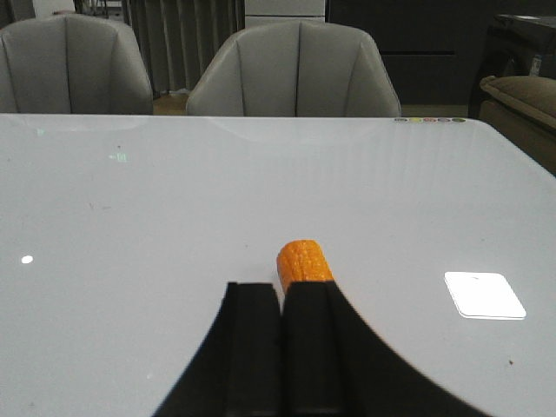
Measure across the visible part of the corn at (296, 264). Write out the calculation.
Actual span ≈ 4.3 cm
Opposite edges: (278, 269), (324, 257)
Apparent span = √((324 - 278)² + (269 - 257)²) = 48 px
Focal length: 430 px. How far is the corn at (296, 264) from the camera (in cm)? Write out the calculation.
Depth = focal length · actual span / apparent span = 430 · 4.3 / 48 = 38.5 cm
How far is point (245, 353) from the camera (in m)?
0.086
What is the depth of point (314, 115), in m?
1.006
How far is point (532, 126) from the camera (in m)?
1.278
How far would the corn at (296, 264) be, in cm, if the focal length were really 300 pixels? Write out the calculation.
Depth = focal length · actual span / apparent span = 300 · 4.3 / 48 = 26.9 cm
